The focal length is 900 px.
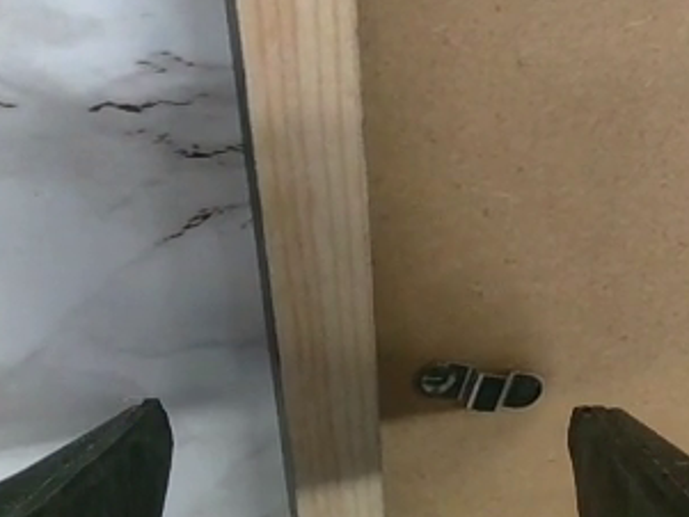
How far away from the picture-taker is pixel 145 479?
0.459ft

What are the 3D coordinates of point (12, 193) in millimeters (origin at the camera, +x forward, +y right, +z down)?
(135, -48, -9)

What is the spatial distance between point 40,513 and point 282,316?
4.3cm

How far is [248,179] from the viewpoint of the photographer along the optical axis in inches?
5.40

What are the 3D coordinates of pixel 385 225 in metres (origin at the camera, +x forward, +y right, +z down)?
(0.139, 0.007, -0.005)

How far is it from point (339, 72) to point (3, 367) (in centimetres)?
7.7

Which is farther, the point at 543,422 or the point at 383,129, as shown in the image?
the point at 543,422

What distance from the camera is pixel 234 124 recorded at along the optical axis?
0.448 ft

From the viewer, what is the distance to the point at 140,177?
0.452ft

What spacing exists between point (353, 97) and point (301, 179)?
13mm

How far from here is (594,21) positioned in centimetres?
13.1

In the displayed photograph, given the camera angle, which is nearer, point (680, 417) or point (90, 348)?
point (90, 348)

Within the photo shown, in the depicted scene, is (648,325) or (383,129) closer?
(383,129)

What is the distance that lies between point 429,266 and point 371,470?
3.5 centimetres

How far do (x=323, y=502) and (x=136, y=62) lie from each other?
0.074 metres

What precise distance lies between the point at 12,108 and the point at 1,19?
1.2 cm

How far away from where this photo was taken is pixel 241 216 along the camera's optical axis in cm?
14.4

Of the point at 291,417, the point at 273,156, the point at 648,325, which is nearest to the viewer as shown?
the point at 273,156

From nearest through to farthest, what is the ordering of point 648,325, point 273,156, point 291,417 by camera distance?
point 273,156, point 291,417, point 648,325

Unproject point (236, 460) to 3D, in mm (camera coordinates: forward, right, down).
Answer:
(167, -20, 38)

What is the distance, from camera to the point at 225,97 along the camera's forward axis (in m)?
0.134

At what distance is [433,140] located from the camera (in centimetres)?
13.5

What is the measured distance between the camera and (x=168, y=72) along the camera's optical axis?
0.131m
